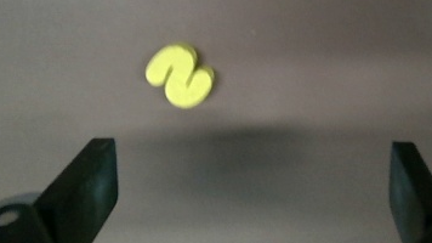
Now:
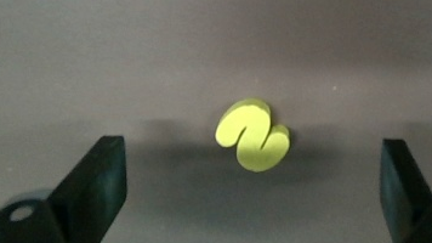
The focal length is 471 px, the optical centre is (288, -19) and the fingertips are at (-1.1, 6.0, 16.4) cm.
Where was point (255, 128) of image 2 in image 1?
[180, 68]
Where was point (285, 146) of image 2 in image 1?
[208, 84]
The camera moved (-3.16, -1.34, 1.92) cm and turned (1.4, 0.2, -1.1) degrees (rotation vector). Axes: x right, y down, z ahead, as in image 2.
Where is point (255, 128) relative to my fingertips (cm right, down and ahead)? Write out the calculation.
In image 1: (180, 68)
Lens distortion: small
Corrected for the turn = (180, 68) rotated by (-1.4, -0.2, 1.1) degrees = (176, 78)
Parallax in x = 176 - 255 = -79 px
Pixels from centre = 176 - 288 = -112 px
Depth = (focal length × move right - pixels from centre × move ahead) / parallax = (471 × (-3.16) - (-112) × 1.92) / (-79) = (-1488.36 - (-215.04)) / (-79) = -1273.32 / (-79) = 16.1 cm
Right of the camera = (x - centre x) × depth / focal length = (255 - 288) × 16.1 / 471 = -1.1 cm
Down from the camera = (y - centre y) × depth / focal length = (128 - (-19)) × 16.1 / 471 = 5.0 cm
From the fingertips = (right, down, depth) - fingertips = (-1.1, 5.0, 16.1) - (-1.1, 6.0, 16.4) = (0.0, -1.0, -0.3) cm
Between the fingers? yes
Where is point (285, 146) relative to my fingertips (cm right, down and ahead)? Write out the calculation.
In image 1: (208, 84)
Lens distortion: small
Corrected for the turn = (208, 84) rotated by (-1.4, -0.2, 1.1) degrees = (204, 95)
Parallax in x = 204 - 285 = -81 px
Pixels from centre = 204 - 288 = -84 px
Depth = (focal length × move right - pixels from centre × move ahead) / parallax = (471 × (-3.16) - (-84) × 1.92) / (-81) = (-1488.36 - (-161.28)) / (-81) = -1327.08 / (-81) = 16.4 cm
Right of the camera = (x - centre x) × depth / focal length = (285 - 288) × 16.4 / 471 = -0.1 cm
Down from the camera = (y - centre y) × depth / focal length = (146 - (-19)) × 16.4 / 471 = 5.7 cm
From the fingertips = (right, down, depth) - fingertips = (-0.1, 5.7, 16.4) - (-1.1, 6.0, 16.4) = (1.0, -0.3, 0.0) cm
Between the fingers? yes
